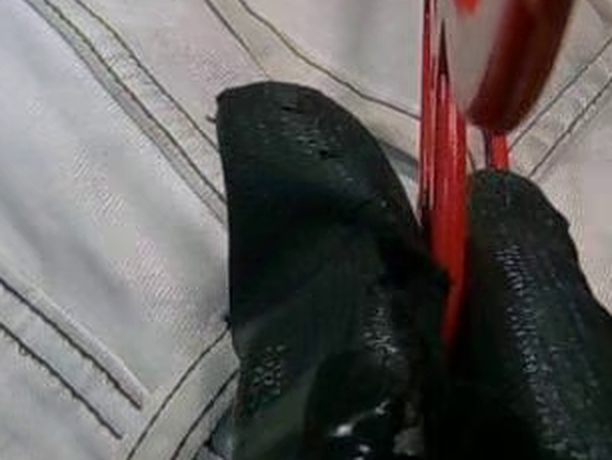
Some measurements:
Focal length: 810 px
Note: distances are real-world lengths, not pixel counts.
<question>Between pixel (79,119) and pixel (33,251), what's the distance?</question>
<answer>0.028 metres.</answer>
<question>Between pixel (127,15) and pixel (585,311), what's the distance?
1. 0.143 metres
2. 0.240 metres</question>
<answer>1. 0.143 metres</answer>
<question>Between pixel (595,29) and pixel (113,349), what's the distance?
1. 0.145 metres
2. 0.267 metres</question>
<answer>1. 0.145 metres</answer>
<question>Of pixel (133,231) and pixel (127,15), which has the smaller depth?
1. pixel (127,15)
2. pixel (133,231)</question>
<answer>2. pixel (133,231)</answer>
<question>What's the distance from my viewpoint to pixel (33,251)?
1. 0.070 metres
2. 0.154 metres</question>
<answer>2. 0.154 metres</answer>
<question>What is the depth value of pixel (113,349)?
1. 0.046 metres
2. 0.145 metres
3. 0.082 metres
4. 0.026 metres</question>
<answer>2. 0.145 metres</answer>
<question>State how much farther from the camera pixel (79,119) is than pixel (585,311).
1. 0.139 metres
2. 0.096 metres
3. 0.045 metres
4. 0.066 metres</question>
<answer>2. 0.096 metres</answer>
